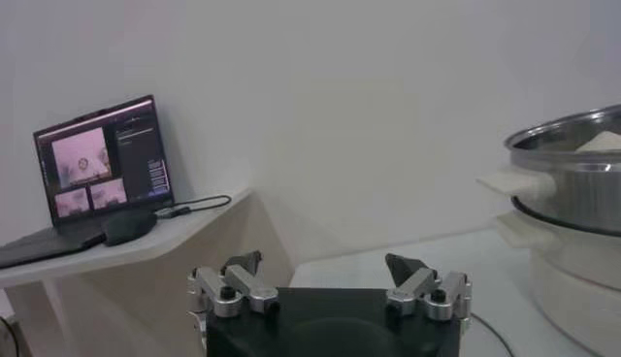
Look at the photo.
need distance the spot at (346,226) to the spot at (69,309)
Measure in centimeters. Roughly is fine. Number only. 86
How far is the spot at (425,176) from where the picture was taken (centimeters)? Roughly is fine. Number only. 66
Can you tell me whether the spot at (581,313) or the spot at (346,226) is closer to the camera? spot at (581,313)
